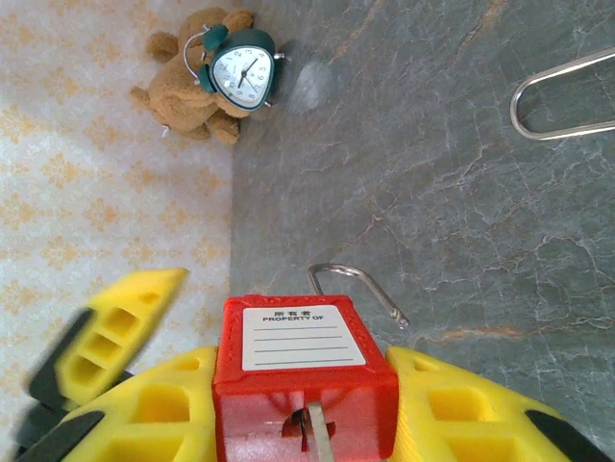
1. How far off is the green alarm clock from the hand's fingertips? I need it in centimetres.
Close to 44.1 centimeters.
